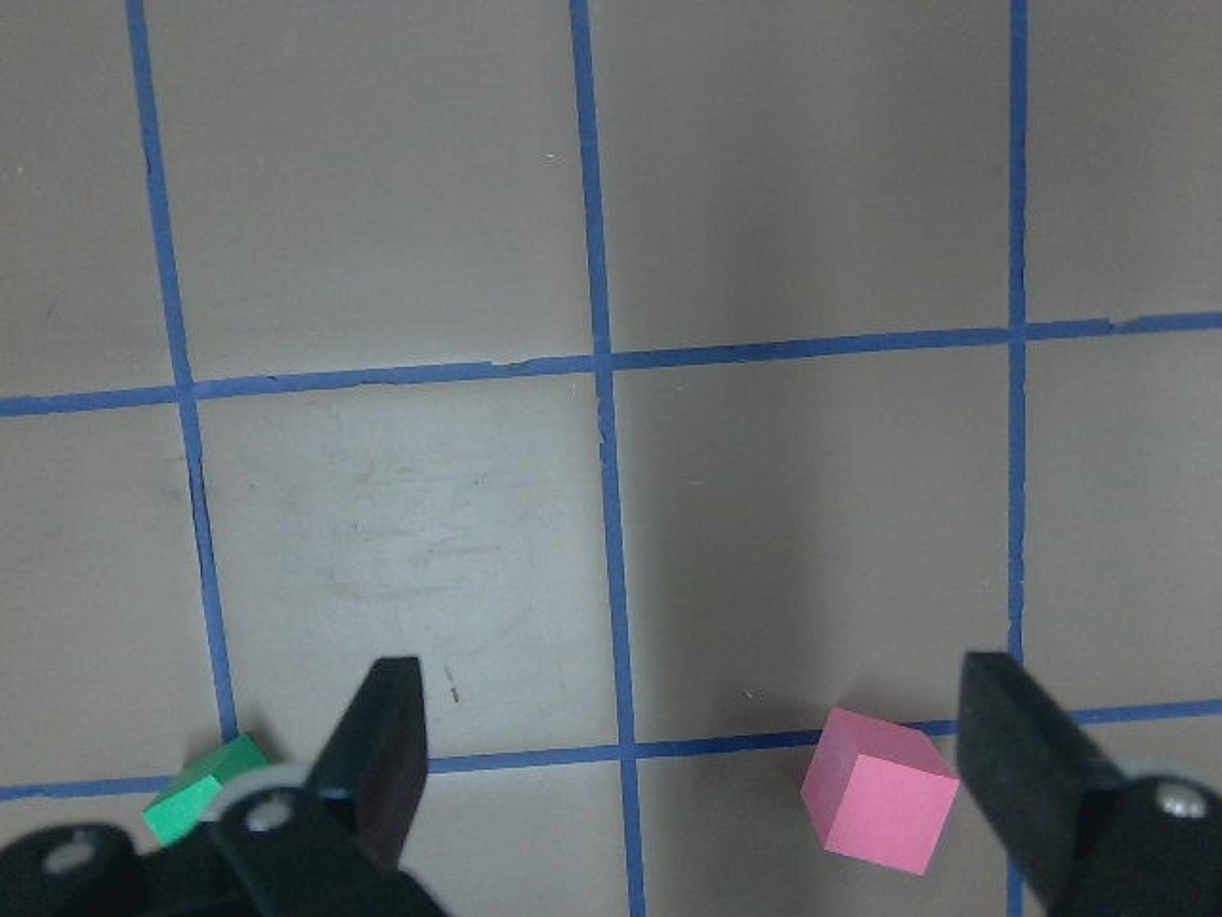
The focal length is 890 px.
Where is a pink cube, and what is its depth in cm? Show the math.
Location: (881, 788)
Opposite edges: (810, 769), (948, 815)
Span in pixels = √((948 − 810)² + (815 − 769)²) = 145 px
Actual span ≈ 8.0 cm
Distance from the camera = focal length × actual span ÷ span in pixels = 890 × 8.0 ÷ 145 = 49.1 cm
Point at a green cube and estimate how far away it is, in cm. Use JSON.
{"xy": [180, 803], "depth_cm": 48.9}
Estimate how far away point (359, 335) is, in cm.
50.2
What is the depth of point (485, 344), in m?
0.505
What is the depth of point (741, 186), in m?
0.495
